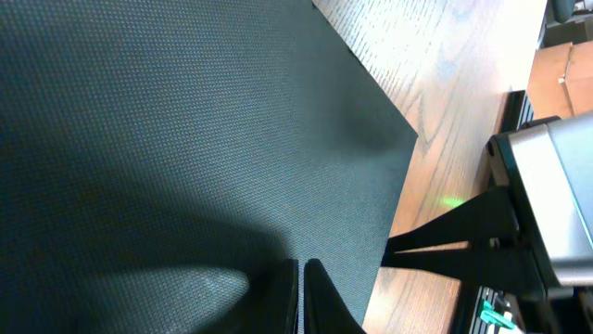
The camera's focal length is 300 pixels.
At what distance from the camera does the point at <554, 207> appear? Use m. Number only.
0.120
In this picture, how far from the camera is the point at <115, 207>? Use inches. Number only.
3.1
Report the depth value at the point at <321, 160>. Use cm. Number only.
13.4
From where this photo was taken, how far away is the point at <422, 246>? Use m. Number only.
0.148
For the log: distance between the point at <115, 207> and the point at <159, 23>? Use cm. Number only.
5.2
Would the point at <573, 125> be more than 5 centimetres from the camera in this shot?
Yes.
